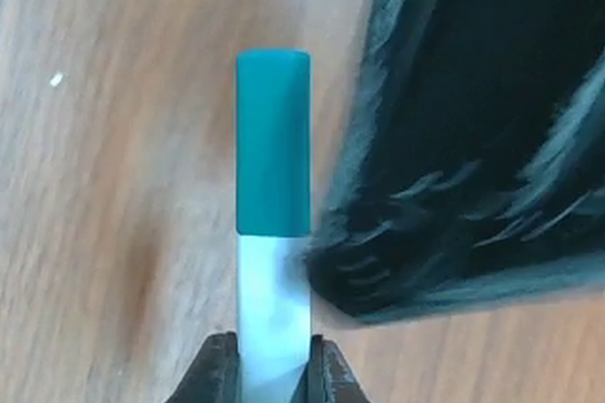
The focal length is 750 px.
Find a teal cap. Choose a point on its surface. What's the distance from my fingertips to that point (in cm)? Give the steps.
Where the fingertips would meet: pixel (276, 354), depth: about 14.9 cm
Teal cap: pixel (271, 76), depth: about 12.0 cm
Forward = object depth - fingertip depth = 12.0 - 14.9 = -2.9 cm
Right of the fingertips: about -0.1 cm
Down from the fingertips: about -4.8 cm
Straight-line distance = sqrt(forward^2 + right^2 + down^2) = sqrt((-2.9)^2 + (-0.1)^2 + (-4.8)^2) = 5.6 cm
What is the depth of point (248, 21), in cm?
22.9
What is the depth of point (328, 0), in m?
0.235
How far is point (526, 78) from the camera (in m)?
0.077
